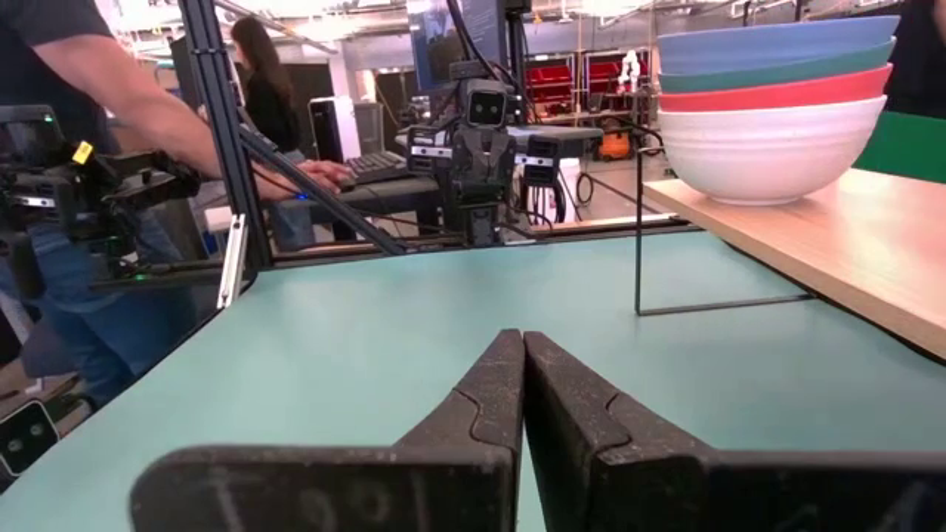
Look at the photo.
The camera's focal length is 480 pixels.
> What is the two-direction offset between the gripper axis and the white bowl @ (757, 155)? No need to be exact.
right 0.18 meters, up 0.01 meters
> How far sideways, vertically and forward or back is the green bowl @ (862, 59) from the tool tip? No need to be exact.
right 0.23 meters, up 0.07 meters, forward 0.23 meters
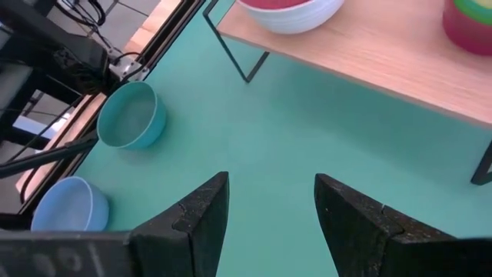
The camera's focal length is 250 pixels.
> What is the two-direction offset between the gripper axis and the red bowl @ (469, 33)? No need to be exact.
right 0.20 meters, up 0.07 meters
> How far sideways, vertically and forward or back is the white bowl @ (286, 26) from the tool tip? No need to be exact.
right 0.03 meters, up 0.08 meters, forward 0.22 meters
